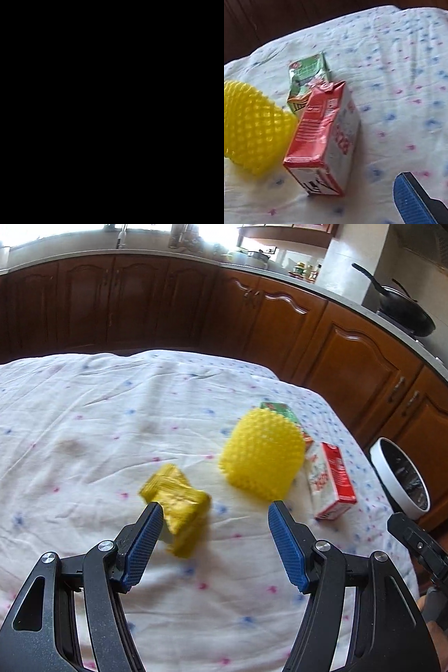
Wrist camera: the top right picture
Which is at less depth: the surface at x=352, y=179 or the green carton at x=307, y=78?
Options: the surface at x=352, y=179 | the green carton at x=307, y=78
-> the surface at x=352, y=179
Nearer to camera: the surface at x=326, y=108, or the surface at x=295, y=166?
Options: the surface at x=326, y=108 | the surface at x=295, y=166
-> the surface at x=295, y=166
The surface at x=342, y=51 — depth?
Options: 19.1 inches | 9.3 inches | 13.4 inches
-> 13.4 inches
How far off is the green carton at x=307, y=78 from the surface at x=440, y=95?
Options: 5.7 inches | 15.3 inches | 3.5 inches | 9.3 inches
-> 5.7 inches
